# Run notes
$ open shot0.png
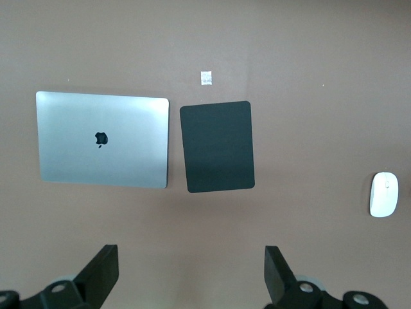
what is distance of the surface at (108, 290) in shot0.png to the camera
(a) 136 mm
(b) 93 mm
a
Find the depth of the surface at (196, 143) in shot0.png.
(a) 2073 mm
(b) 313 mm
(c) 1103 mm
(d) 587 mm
d
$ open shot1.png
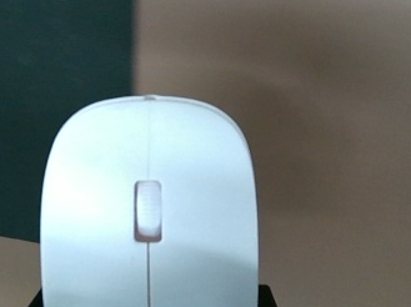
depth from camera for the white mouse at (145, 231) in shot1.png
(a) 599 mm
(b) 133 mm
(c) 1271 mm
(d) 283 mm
b
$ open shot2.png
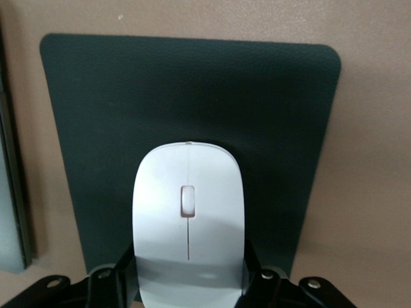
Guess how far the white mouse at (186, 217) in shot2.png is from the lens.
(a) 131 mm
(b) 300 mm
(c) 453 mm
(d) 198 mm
a
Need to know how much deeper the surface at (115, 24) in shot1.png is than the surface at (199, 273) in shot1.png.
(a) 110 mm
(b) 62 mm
a
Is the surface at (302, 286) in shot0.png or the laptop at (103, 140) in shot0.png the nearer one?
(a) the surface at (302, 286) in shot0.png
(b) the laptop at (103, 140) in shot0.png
a
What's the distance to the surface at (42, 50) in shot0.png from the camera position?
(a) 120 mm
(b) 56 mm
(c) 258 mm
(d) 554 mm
d
